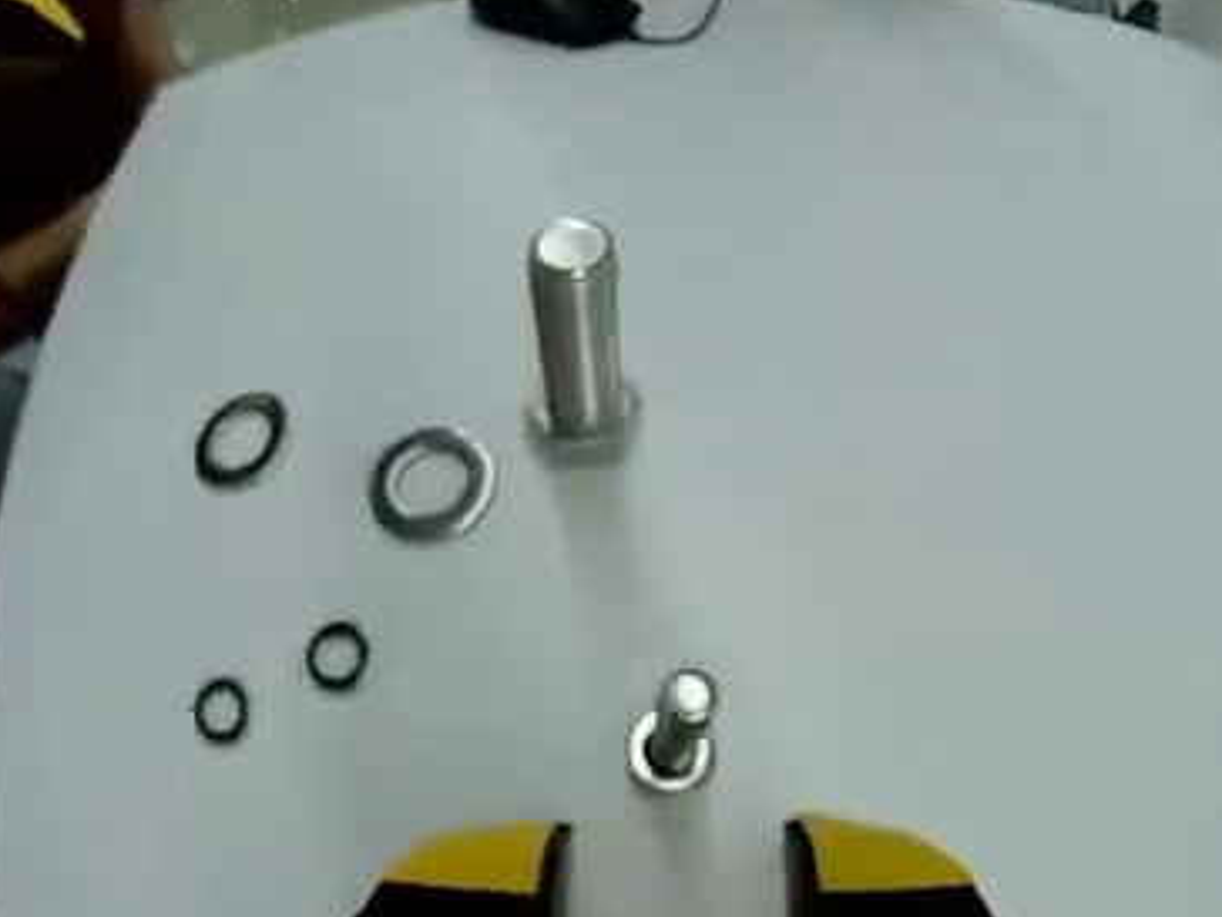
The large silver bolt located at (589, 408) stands 68 mm high.
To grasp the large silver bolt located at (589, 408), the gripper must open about 19 mm.
